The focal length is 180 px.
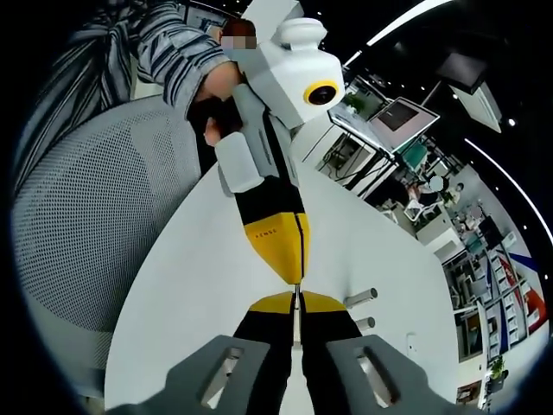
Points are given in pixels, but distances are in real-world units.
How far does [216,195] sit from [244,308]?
192 mm

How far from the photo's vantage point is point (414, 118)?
1.600 ft

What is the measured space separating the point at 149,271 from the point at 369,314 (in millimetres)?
390

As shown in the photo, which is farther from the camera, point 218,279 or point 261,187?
point 218,279

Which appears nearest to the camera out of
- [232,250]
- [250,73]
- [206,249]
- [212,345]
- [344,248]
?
[212,345]

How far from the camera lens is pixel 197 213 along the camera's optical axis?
263 millimetres

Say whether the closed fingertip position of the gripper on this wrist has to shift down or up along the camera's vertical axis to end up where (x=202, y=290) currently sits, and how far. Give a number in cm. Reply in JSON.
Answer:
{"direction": "down", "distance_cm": 4.0}

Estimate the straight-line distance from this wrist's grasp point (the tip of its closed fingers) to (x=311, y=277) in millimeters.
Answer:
185

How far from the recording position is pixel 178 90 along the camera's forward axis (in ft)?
0.38

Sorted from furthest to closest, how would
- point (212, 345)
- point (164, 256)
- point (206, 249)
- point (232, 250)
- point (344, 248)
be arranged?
1. point (344, 248)
2. point (232, 250)
3. point (206, 249)
4. point (164, 256)
5. point (212, 345)

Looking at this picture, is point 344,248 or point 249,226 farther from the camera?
point 344,248

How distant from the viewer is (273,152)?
0.447 ft

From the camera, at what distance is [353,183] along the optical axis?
0.85 meters

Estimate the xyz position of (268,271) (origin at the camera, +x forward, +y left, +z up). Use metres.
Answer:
(0.267, 0.030, -0.092)

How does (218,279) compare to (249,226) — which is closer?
(249,226)

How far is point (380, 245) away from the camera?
478mm

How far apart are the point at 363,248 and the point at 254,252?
0.29 m

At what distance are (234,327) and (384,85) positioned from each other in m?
5.33

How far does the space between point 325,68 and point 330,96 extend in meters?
0.03

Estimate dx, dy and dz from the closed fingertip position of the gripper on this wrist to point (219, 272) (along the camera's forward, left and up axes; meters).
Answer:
(0.101, 0.098, -0.022)

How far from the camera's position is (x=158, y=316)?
148 mm

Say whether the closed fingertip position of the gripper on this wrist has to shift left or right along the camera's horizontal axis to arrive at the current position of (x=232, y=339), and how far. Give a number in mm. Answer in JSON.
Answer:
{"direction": "left", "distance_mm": 25}

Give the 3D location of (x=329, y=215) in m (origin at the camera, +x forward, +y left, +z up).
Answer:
(0.436, -0.102, -0.010)

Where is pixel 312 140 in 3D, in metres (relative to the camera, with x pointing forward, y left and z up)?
(1.951, -0.278, 0.806)

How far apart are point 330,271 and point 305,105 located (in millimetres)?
291

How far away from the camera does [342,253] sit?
0.38 meters

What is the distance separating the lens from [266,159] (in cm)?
9.9
